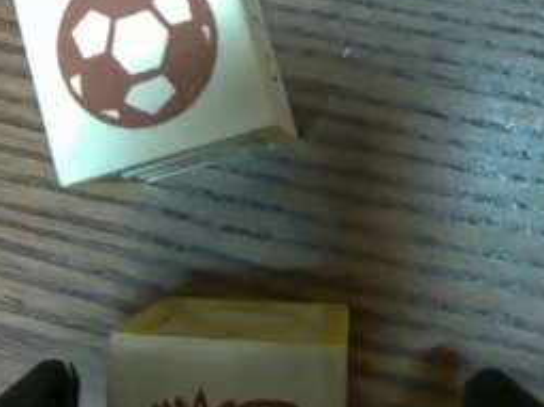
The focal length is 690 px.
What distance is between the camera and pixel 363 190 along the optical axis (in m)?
0.114

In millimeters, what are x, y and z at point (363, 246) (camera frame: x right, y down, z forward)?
(15, 7, 115)

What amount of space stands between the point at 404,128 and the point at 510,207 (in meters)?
0.021

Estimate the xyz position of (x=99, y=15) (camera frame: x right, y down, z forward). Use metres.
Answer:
(-0.022, -0.024, 0.088)

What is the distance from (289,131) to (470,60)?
33 mm

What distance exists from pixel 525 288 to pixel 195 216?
0.181ft

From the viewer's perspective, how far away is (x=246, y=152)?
116 mm

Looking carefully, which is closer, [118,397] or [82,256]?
[118,397]

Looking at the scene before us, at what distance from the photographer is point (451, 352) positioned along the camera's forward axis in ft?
0.371

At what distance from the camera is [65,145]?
3.51 inches

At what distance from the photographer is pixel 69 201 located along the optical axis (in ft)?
0.399

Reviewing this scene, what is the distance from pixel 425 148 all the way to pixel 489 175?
0.011m

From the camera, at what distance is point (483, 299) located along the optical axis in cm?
11.2

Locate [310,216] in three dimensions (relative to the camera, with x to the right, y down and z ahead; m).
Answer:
(0.006, 0.002, 0.116)

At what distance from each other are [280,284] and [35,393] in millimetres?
45

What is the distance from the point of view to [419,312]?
11.4cm

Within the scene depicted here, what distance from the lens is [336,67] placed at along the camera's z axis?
0.376ft

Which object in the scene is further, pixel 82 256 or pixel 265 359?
pixel 82 256

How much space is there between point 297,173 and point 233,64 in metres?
0.034

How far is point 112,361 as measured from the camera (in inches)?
3.48
